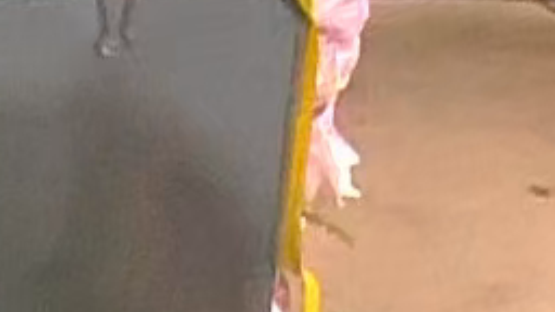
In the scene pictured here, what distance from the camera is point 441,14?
2864mm

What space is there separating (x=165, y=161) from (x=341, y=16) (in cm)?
11.9

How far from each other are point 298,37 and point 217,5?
0.04m

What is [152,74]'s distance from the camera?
0.56 meters

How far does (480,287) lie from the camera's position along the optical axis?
7.187 ft

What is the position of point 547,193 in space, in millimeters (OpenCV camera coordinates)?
(522, 73, 2404)

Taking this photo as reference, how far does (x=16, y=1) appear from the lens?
510mm

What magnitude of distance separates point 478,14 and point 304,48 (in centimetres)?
240.8

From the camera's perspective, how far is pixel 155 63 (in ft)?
1.80

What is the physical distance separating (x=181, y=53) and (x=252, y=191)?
11.4 centimetres

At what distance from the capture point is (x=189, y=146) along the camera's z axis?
60.3 cm

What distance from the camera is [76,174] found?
0.60 m

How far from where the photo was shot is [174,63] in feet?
1.81

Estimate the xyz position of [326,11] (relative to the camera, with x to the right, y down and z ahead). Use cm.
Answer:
(2.5, -7.4, 62.6)

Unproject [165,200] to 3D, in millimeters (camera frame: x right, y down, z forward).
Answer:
(-57, 23, 627)

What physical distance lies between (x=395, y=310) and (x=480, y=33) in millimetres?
950

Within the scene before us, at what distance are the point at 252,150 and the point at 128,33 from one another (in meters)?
0.11

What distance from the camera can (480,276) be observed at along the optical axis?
2213 millimetres
